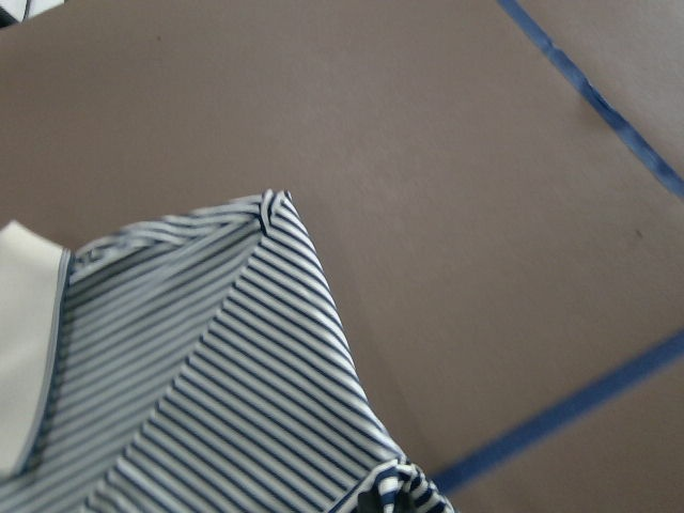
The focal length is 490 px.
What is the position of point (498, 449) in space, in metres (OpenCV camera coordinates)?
(0.070, 0.087, 0.221)

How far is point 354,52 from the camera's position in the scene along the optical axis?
0.325m

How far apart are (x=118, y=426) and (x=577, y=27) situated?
13.83 inches

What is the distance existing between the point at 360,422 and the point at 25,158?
270 mm

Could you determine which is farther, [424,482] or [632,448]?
[632,448]

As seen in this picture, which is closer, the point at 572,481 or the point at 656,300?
the point at 572,481

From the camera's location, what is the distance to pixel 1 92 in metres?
0.342

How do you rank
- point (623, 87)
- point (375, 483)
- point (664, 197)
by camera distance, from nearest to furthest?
point (375, 483)
point (664, 197)
point (623, 87)

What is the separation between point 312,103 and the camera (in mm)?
311

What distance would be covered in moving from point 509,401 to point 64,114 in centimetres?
32.3

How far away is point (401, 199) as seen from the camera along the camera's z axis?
0.278 m

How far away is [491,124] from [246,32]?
7.07 inches

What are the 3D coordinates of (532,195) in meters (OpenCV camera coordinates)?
(0.103, -0.033, 0.270)

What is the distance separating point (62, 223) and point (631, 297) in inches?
12.39

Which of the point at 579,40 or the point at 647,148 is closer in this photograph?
the point at 647,148

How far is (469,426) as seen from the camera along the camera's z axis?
0.226 meters

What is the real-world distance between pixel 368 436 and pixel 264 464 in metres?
0.048

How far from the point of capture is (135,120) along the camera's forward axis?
32.0 cm

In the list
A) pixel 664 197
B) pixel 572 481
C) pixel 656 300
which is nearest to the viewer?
pixel 572 481

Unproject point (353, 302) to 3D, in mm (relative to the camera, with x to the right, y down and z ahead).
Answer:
(5, 25, 256)

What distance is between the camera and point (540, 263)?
0.254 m

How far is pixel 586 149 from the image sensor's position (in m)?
0.278

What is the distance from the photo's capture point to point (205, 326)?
250 millimetres
